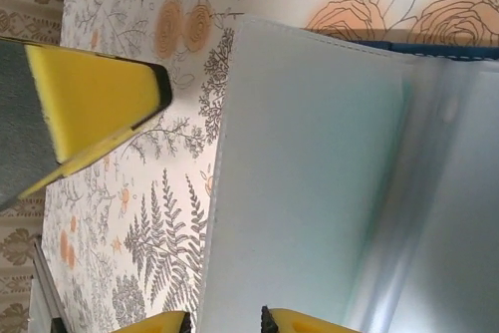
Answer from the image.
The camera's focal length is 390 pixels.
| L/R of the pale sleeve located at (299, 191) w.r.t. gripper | Right |
